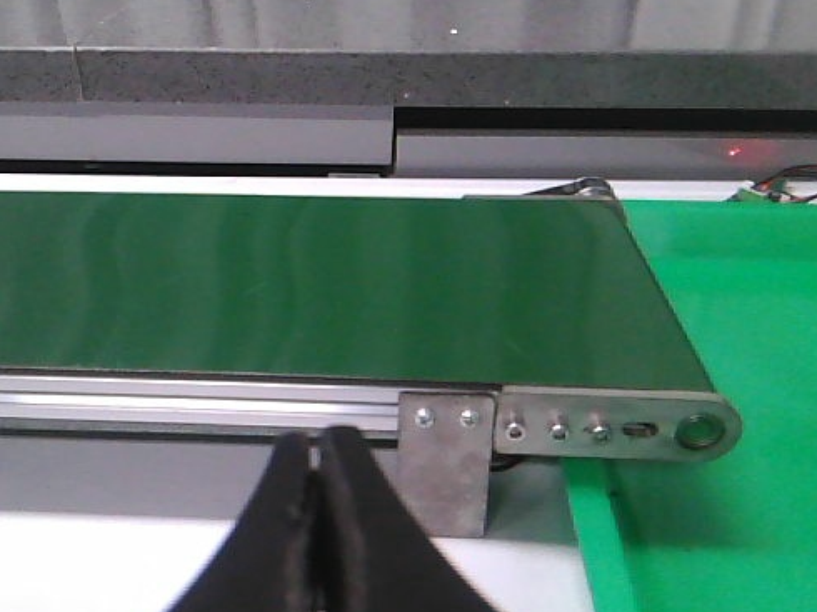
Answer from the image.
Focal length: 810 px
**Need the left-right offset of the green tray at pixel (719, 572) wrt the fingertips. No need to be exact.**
Right by 14 cm.

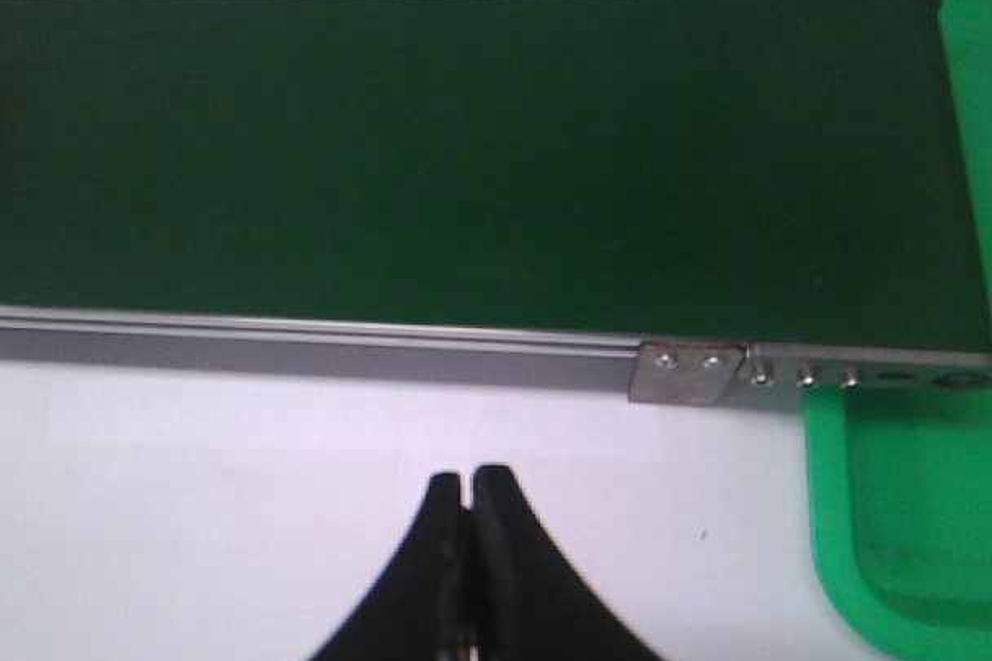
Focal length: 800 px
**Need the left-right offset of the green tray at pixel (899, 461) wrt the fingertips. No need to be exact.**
Right by 16 cm.

